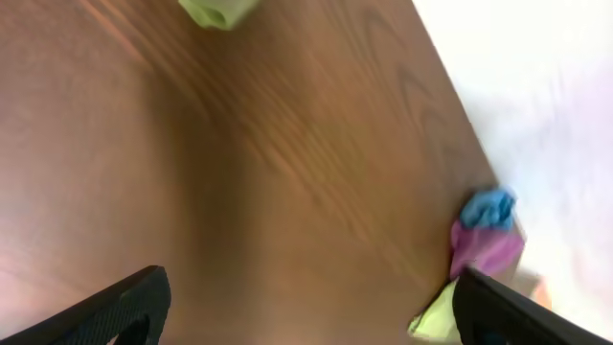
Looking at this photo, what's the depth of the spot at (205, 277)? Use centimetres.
31.6

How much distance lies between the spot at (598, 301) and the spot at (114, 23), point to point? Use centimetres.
166.0

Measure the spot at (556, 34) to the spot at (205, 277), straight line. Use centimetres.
57.8

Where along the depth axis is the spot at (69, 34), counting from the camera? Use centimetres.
22.6

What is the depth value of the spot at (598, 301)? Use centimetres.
116.3

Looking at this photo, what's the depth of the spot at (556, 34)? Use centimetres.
45.1

